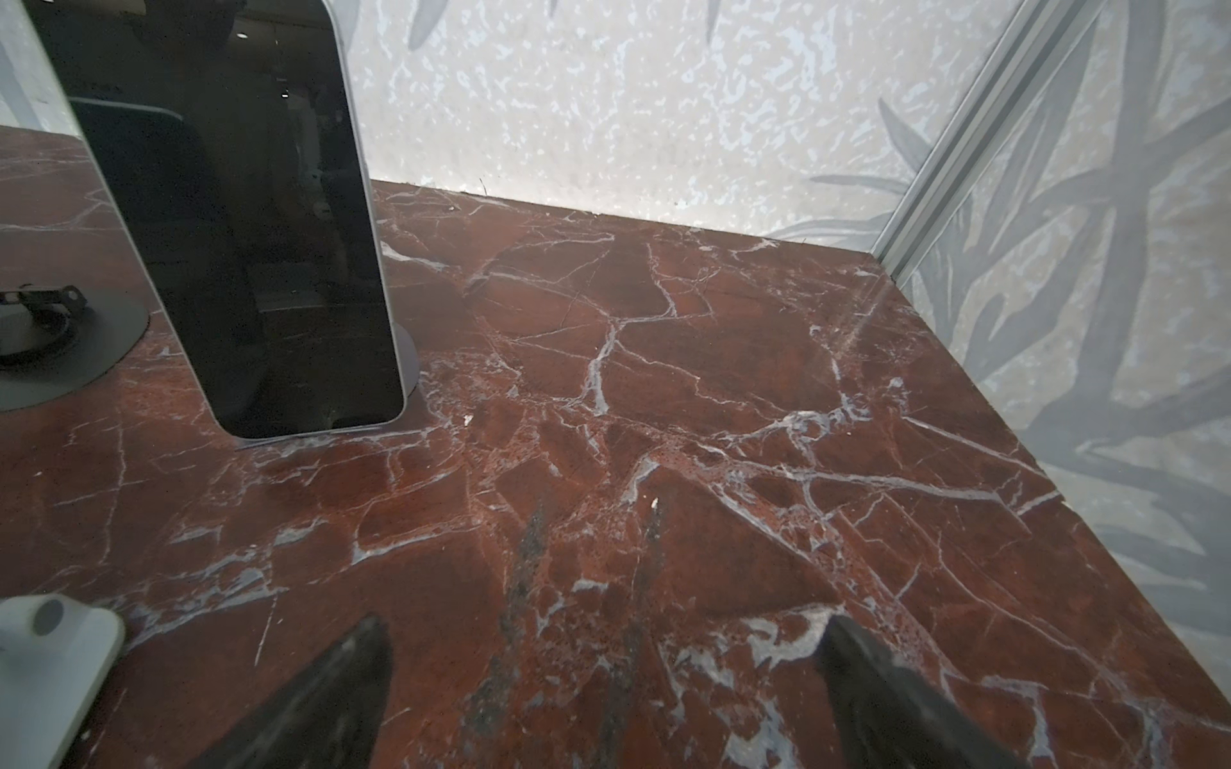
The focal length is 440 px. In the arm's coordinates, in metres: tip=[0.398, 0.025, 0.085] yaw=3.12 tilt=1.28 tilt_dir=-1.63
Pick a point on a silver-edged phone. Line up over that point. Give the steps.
Silver-edged phone: pixel (227, 233)
Going straight down, the gripper lands at: (564, 721)
Error right in the picture ≈ -0.124 m
Error up in the picture ≈ 0.104 m
Picture right, in the arm's axes = (cos(yaw), sin(yaw)) = (cos(3.12), sin(3.12)) = (-1.000, 0.022)
Picture up, in the arm's axes = (-sin(yaw), cos(yaw)) = (-0.022, -1.000)
Move = error right × picture right + error up × picture up = -0.124 × (-1.000, 0.022) + 0.104 × (-0.022, -1.000) = (0.122, -0.107) m
Target = tip + move = (0.398, 0.025) + (0.122, -0.107) = (0.520, -0.082) m
Length of the move = √(0.122² + (-0.107)²) = 0.162 m
Lined up before the move (within 0.02 m)? 0.162 ≥ 0.02, so no
